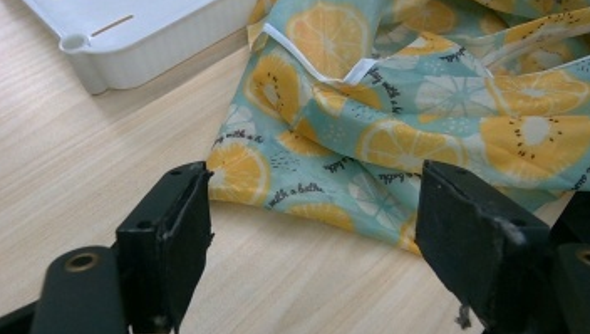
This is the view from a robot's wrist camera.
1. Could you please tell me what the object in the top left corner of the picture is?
It is a white plastic tray or basket, only partly in view.
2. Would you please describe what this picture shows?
Two black gripper fingers are over a light wood-grain surface, with a crumpled teal cloth item printed with yellow fruit slices beyond them and part of a white plastic container at the top left.
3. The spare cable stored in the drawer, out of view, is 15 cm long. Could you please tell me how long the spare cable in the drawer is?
15 cm long.
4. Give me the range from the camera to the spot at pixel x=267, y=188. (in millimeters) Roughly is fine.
185 millimeters
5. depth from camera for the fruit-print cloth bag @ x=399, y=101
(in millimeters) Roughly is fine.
188 millimeters
